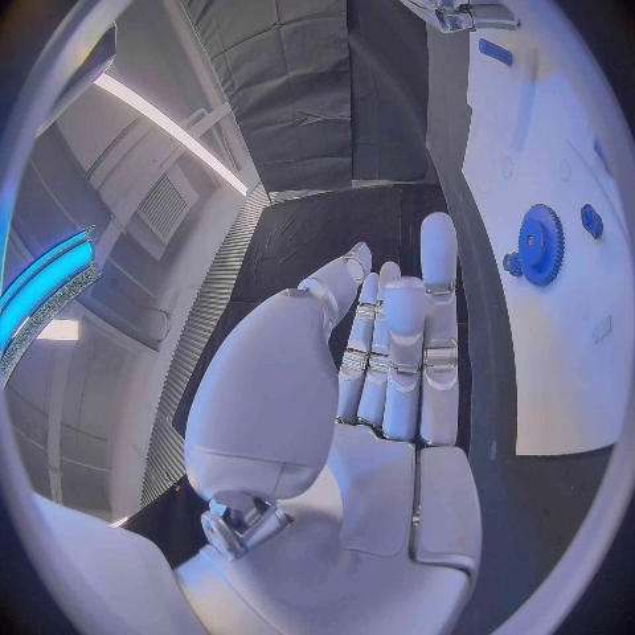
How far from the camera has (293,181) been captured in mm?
1196

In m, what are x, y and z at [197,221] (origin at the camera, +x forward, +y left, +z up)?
(1.753, 1.479, 0.947)

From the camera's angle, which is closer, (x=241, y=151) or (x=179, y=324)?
(x=179, y=324)

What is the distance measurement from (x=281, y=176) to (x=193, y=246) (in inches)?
48.01

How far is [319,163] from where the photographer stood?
1.06 m

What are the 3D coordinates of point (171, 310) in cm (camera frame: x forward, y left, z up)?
(145.7, 151.4, 7.7)

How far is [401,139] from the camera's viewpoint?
83.9 cm

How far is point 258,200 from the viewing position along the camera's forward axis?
1.62m

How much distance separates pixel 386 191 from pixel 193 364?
1.69 meters

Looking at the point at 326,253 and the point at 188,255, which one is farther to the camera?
the point at 188,255

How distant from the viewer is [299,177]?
1165 millimetres

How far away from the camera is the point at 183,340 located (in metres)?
1.30

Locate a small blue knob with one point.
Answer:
(593, 220)

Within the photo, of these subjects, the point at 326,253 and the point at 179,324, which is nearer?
the point at 326,253

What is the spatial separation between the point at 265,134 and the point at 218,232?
3.471ft

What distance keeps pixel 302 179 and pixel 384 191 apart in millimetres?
591

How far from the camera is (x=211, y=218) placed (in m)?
1.75

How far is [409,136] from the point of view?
2.661 feet
